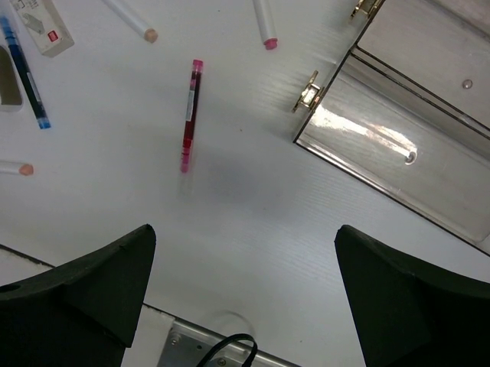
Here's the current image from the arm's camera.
Reading the picture like a line of English text, which of the blue pen seen at (19, 60) or the red pen seen at (197, 64) would you reach last?
the red pen
From the camera's view, to catch the blue pen seen at (19, 60) before it topples sideways into the white pen seen at (264, 22), put the support on its left or right side?
right
If the red pen seen at (197, 64) were moved to the opposite side of the gripper, would it then be to the left of the gripper from the camera's view?
no
